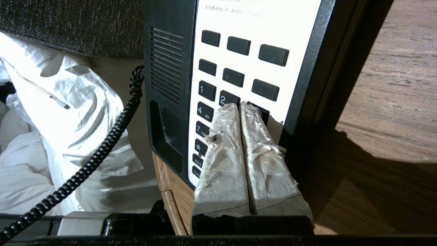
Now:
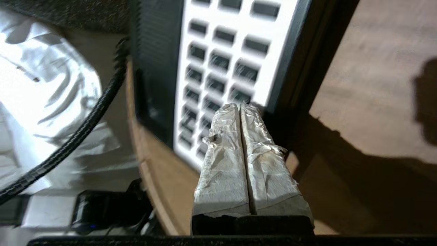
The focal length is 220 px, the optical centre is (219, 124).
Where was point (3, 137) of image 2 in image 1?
[40, 156]
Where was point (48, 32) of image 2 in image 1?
[77, 64]
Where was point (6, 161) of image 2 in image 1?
[42, 179]
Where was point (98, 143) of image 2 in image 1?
[123, 165]
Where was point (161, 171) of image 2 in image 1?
[184, 202]
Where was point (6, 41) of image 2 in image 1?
[41, 74]
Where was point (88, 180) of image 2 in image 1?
[114, 202]
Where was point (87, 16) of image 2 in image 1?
[112, 45]
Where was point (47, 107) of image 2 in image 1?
[77, 132]
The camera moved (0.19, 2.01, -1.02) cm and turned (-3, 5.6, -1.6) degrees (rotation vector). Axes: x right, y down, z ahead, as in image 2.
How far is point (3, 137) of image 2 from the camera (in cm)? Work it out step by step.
Same point in image 1: (40, 156)
Lens distortion: small
With the camera's turn undone = (40, 156) rotated by (3, -5.6, 1.6) degrees = (2, 141)
Parallax in y = 141 - 137 = 4 px, too small to triangulate
Depth: about 97.7 cm
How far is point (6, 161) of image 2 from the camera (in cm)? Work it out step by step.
Same point in image 1: (42, 179)
Lens distortion: small
With the camera's turn undone = (42, 179) rotated by (3, -5.6, 1.6) degrees = (4, 166)
Parallax in y = 166 - 161 = 5 px, too small to triangulate
Depth: about 93.9 cm
